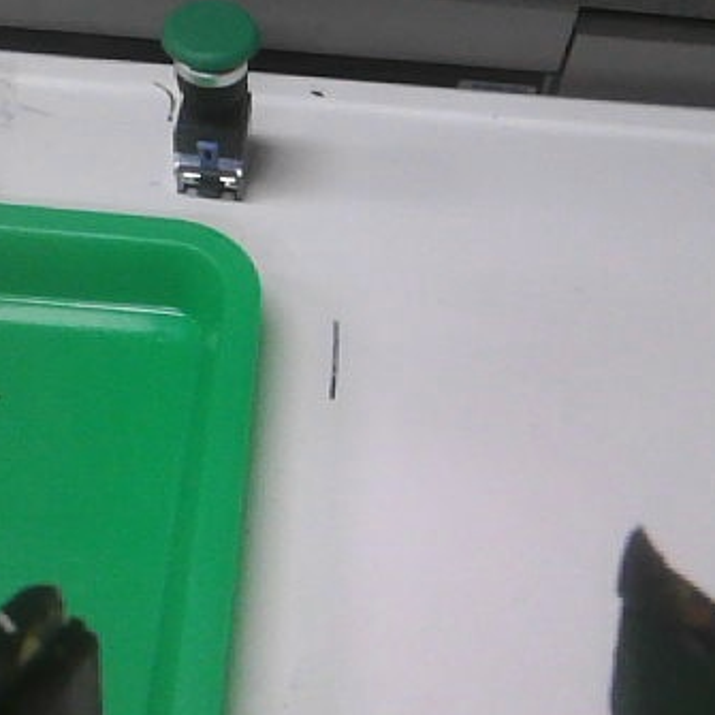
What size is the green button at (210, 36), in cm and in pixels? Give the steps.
True size ≈ 3.7 cm
Endpoints: (163, 36), (259, 36)
Apparent size = 259 - 163 = 96 px
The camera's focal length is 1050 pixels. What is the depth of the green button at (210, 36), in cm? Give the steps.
Distance = focal length * true size / apparent size = 1050 * 3.7 / 96 = 40.5 cm
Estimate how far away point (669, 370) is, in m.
0.43
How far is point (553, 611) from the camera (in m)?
0.36
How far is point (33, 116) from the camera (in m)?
0.48
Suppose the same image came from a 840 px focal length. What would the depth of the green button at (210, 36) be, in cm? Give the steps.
Distance = focal length * true size / apparent size = 840 * 3.7 / 96 = 32.4 cm
